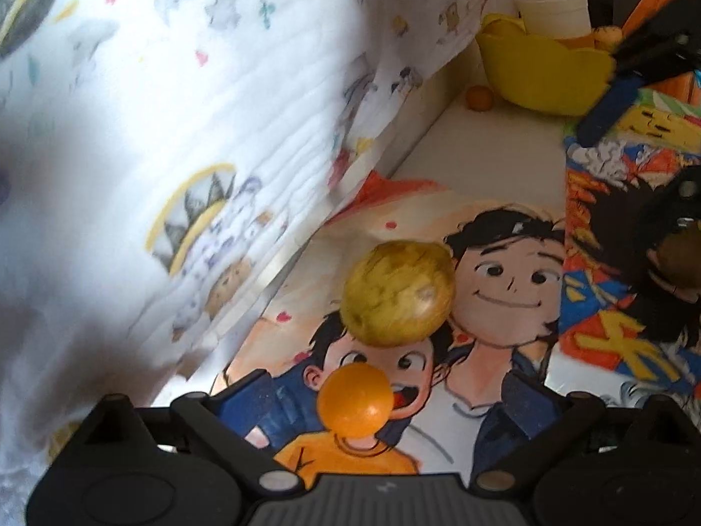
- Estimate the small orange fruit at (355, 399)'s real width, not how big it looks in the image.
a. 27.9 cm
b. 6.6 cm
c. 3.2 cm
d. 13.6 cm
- c. 3.2 cm
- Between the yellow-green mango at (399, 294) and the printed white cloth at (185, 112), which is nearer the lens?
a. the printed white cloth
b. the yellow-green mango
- a. the printed white cloth
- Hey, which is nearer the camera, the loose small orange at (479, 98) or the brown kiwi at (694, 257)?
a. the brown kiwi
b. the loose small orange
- a. the brown kiwi
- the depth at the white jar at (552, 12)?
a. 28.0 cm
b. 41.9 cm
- a. 28.0 cm
